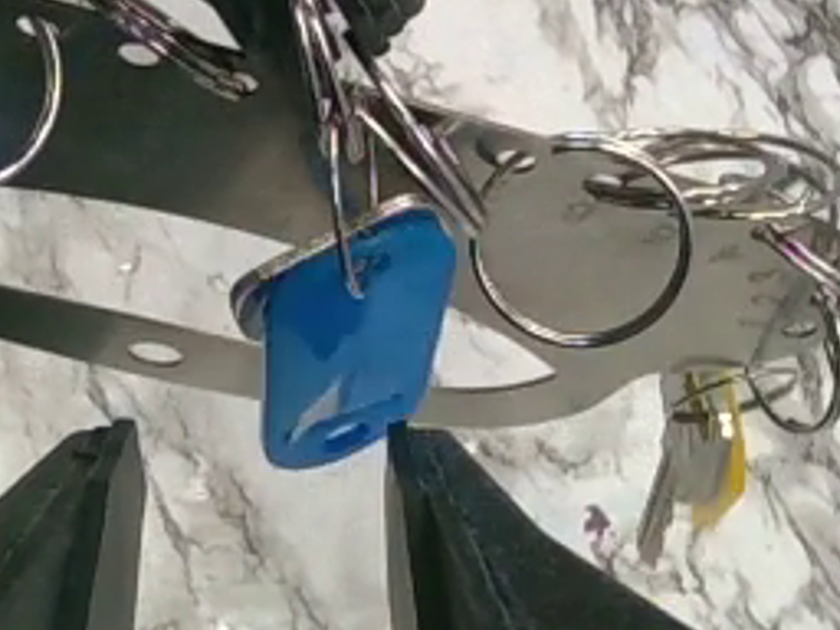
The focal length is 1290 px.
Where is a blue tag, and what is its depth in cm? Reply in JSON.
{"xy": [346, 362], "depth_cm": 12.9}
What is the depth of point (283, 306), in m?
0.13
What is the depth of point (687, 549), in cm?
40.8
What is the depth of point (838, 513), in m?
0.42
